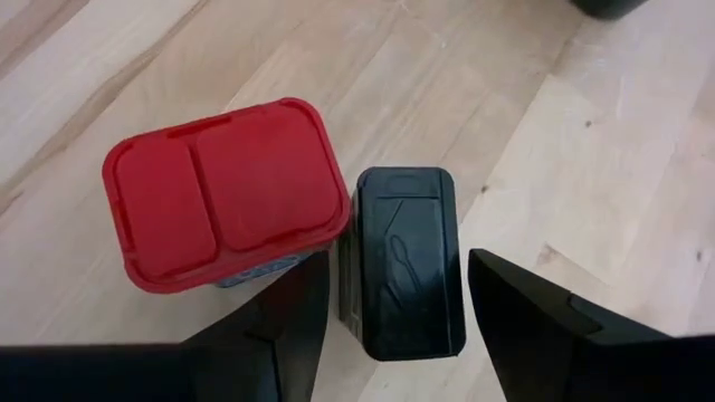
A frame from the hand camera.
Question: For this image, determine the depth of the dark tin at pixel 402,259. Answer in a sentence.
Answer: From the viewpoint of this photo, the dark tin at pixel 402,259 is 0.106 meters away.

Question: please estimate depth for the surface at 144,267
Answer in a sentence.
Answer: The surface at 144,267 sits 0.097 meters from the camera.

Question: Please tell me the depth of the surface at 688,271 as seen from the camera. Answer in a sentence.
Answer: The depth at the surface at 688,271 is 0.212 meters.

Question: What's the as-the-crow-flies distance from the surface at 521,17 to the dark tin at pixel 402,259? Answer in a sentence.
Answer: The actual distance between the surface at 521,17 and the dark tin at pixel 402,259 is close to 0.206 meters.

Question: depth of the surface at 506,140
Answer in a sentence.
Answer: The surface at 506,140 sits 0.212 meters from the camera.

Question: I'm trying to figure out how much farther back the surface at 577,221 is than the surface at 107,241. Any idea? Answer in a sentence.
Answer: Along the depth axis, the surface at 577,221 lies beyond the surface at 107,241 by 0.037 meters.

